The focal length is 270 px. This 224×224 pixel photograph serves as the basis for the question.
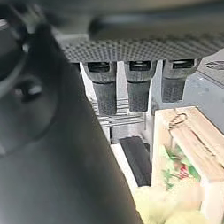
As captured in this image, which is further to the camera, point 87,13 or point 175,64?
point 175,64

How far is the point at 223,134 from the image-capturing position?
720 millimetres

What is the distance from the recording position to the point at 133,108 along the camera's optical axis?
176 mm

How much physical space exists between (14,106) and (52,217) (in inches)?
1.03

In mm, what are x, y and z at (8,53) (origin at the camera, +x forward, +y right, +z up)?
(51, -20, 11)

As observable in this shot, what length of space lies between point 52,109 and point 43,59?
0.010m

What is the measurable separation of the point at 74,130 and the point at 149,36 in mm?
27

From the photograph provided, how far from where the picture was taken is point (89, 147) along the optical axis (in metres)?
0.060

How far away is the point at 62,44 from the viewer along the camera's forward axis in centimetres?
7.2

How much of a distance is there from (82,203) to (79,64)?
0.077 meters

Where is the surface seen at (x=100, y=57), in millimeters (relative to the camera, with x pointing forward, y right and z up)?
(89, -4, 18)

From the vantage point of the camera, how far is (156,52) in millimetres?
85

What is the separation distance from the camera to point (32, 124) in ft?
0.168

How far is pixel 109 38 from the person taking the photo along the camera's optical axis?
0.064m

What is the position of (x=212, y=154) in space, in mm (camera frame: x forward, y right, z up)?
(660, 250, -106)

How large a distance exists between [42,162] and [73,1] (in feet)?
0.101

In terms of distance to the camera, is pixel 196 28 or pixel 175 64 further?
pixel 175 64

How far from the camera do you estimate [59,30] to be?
0.059 metres

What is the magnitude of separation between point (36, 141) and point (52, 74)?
0.014 meters

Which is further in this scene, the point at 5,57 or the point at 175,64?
the point at 175,64

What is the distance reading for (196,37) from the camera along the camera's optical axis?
69mm
